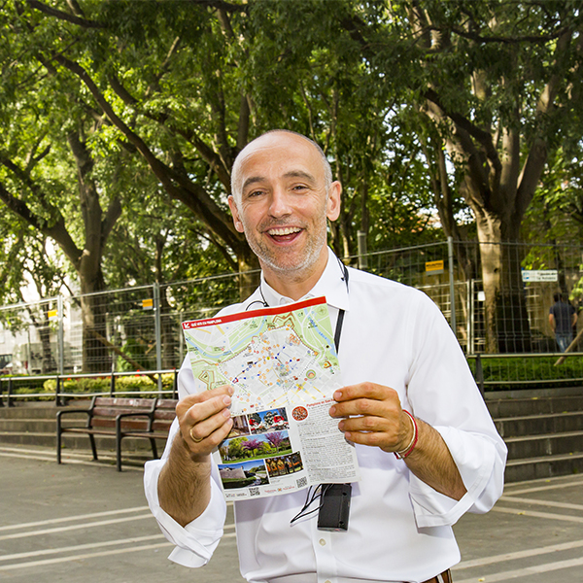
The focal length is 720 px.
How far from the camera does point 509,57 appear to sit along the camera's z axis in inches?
412

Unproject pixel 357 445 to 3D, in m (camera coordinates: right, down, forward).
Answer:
(0.18, 0.41, 1.94)

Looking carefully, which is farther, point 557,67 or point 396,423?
point 557,67

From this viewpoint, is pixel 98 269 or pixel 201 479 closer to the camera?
pixel 201 479

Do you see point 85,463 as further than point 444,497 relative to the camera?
Yes

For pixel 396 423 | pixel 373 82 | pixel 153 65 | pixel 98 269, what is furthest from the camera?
pixel 98 269

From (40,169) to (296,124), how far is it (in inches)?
421

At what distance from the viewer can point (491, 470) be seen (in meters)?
1.77

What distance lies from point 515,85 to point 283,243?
923 centimetres

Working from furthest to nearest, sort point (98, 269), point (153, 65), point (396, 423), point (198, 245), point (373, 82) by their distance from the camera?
point (198, 245) → point (98, 269) → point (153, 65) → point (373, 82) → point (396, 423)

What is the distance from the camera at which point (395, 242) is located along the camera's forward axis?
24703 millimetres

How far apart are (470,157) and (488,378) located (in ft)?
15.8

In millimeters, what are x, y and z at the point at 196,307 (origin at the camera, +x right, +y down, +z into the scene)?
(-1780, 301, 13586)

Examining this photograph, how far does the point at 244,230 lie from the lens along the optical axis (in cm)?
216

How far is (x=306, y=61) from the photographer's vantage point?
12.4 m

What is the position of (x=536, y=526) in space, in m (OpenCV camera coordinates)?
(2.20, 2.11, 6.49)

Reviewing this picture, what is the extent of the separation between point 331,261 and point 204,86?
40.5ft

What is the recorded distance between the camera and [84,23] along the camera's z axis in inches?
474

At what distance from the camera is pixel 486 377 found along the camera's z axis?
11.4 m

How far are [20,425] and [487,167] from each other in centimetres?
1080

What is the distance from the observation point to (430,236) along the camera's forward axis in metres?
25.6

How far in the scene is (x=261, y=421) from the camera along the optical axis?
172 cm

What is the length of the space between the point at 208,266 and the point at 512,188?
14441mm
